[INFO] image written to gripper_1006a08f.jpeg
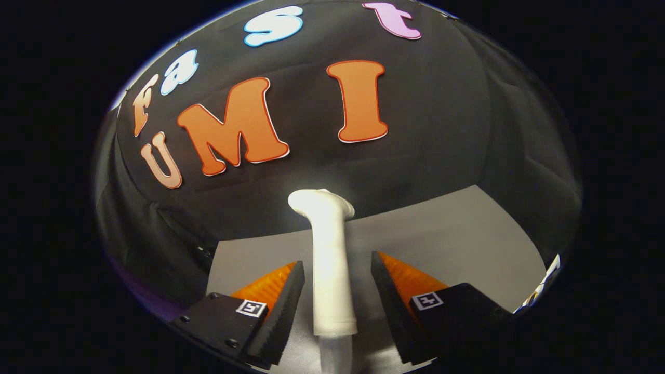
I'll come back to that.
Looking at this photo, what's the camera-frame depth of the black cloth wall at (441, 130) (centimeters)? 49.9 cm.
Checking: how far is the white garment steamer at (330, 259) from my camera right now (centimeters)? 15.5 cm.
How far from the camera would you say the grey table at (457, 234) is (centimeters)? 20.6 cm.
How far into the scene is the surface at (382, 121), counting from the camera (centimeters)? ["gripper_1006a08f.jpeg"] 48.5 cm.
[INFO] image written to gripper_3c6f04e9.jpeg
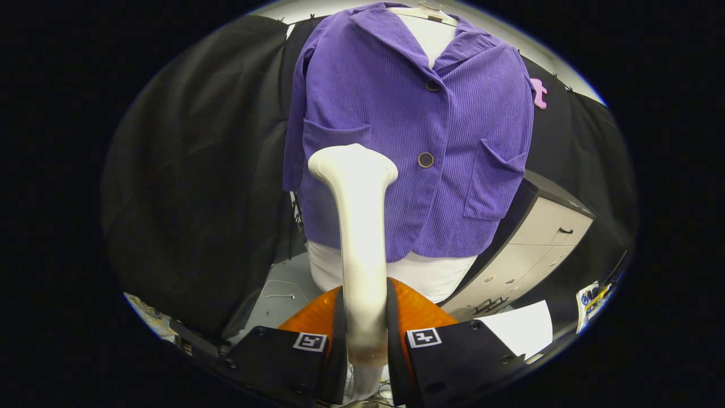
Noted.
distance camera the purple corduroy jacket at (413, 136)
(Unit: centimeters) 23.6 cm.
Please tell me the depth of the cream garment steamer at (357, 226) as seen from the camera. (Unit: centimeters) 13.1 cm.
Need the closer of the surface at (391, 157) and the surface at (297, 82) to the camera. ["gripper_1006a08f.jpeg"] The surface at (297, 82).
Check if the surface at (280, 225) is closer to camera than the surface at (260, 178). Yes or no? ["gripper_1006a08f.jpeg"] No.
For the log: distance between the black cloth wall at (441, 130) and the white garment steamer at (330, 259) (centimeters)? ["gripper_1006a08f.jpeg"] 62.3 cm.
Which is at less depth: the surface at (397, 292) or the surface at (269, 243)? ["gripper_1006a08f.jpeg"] The surface at (397, 292).
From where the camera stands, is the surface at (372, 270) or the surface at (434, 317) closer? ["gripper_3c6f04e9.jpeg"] The surface at (434, 317).
